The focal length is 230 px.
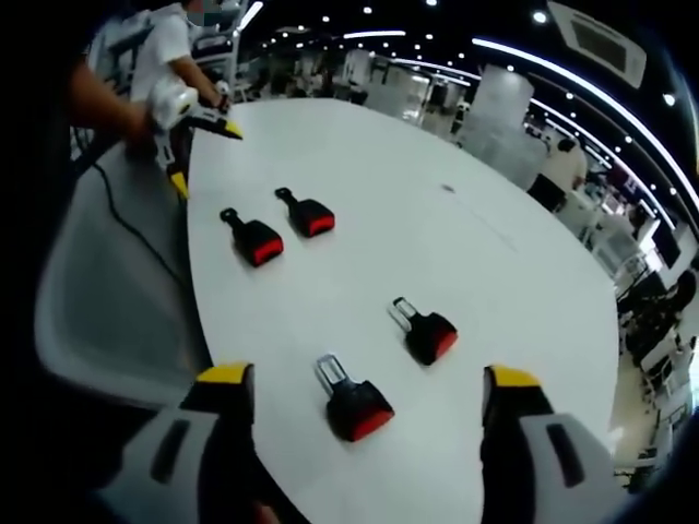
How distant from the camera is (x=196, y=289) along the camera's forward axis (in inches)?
9.54

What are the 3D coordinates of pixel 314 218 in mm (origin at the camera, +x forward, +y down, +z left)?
(327, -71, 63)

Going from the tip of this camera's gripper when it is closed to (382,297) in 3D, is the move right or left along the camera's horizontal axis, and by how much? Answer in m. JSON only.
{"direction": "right", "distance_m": 0.028}

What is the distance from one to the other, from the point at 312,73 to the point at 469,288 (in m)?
5.009

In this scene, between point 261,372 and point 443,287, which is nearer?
point 261,372

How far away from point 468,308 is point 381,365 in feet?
0.526

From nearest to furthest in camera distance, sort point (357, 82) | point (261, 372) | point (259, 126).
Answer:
point (261, 372) → point (259, 126) → point (357, 82)

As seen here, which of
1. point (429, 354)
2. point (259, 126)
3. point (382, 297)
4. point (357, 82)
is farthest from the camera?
point (357, 82)

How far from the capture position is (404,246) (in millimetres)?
370

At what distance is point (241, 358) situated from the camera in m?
0.205

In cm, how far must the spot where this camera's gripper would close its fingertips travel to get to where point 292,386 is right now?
11.4

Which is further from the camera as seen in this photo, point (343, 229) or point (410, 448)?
point (343, 229)

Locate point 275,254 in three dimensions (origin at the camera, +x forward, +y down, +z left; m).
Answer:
(0.297, -0.018, 0.110)

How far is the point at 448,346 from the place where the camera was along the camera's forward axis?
0.777 feet

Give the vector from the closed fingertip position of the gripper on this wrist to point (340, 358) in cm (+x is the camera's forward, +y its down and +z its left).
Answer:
(10.4, 3.3, 2.2)

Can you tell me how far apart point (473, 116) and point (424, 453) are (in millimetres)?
3663

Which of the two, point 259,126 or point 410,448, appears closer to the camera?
point 410,448

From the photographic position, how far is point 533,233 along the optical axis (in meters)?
0.551

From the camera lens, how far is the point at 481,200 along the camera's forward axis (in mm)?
592

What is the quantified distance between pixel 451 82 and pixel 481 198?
4437 millimetres

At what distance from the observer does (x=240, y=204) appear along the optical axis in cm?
37.1

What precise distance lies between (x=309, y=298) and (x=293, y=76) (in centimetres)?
504.5

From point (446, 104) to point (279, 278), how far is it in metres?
4.814

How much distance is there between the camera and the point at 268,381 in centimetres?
19.6

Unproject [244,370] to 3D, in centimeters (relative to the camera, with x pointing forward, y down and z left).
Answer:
(9.4, 4.9, 5.4)

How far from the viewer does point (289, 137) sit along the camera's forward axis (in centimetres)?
66.1

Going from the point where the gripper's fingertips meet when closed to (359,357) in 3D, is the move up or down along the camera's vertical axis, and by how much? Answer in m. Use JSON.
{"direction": "down", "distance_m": 0.034}
